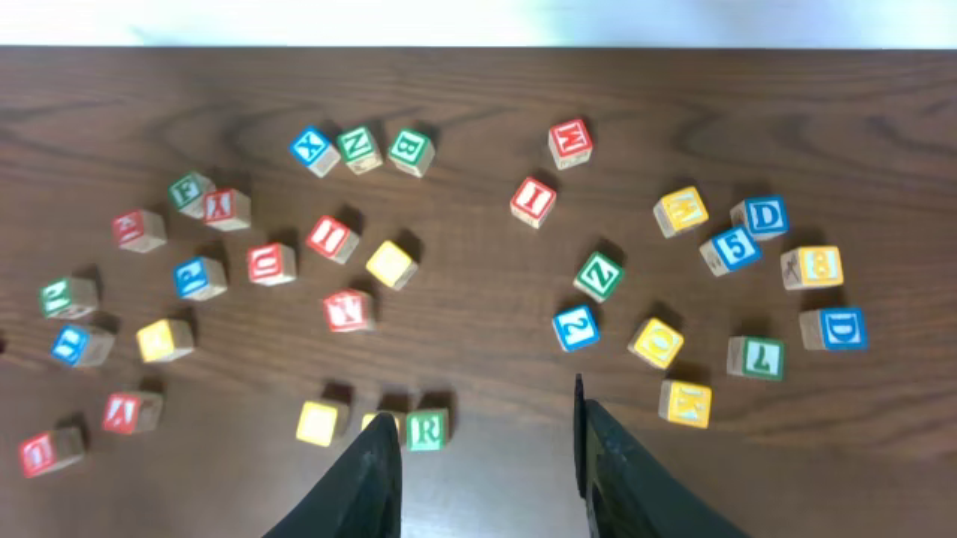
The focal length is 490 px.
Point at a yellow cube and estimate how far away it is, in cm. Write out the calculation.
Position in the image: (682, 405)
Opposite edges: (682, 423), (688, 383)
Span in the image = √((688 − 682)² + (423 − 383)²) = 40 px
Real span ≈ 3.1 cm
Distance from the camera = focal length × real span ÷ span in the image = 490 × 3.1 ÷ 40 = 38.0 cm
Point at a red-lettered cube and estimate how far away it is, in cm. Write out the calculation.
Position in the image: (533, 201)
Opposite edges: (516, 191), (548, 212)
Span in the image = √((548 − 516)² + (212 − 191)²) = 38 px
Real span ≈ 3.2 cm
Distance from the camera = focal length × real span ÷ span in the image = 490 × 3.2 ÷ 38 = 41.3 cm
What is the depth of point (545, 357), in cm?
42.3
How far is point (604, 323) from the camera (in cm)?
42.2
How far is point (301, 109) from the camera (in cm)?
49.1
